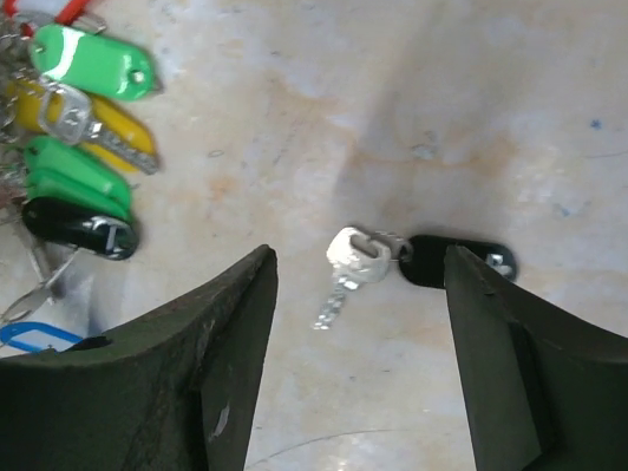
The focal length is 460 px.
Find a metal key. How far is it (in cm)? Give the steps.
Position in the image: (77, 125)
Edges: (43, 100), (159, 166)
Size in pixels = √((159 - 43)² + (166 - 100)²) = 133 px
True size ≈ 5.3 cm
Depth = focal length · true size / size in pixels = 460 · 5.3 / 133 = 18.3 cm
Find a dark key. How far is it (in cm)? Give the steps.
Position in the image: (59, 222)
Edges: (22, 210), (137, 246)
Size in pixels = √((137 - 22)² + (246 - 210)²) = 121 px
True size ≈ 5.0 cm
Depth = focal length · true size / size in pixels = 460 · 5.0 / 121 = 19.0 cm
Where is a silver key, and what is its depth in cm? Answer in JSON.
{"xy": [358, 257], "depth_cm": 19.5}
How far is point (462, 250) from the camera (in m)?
0.136
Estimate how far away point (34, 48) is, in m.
0.182
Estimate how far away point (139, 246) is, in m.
0.211
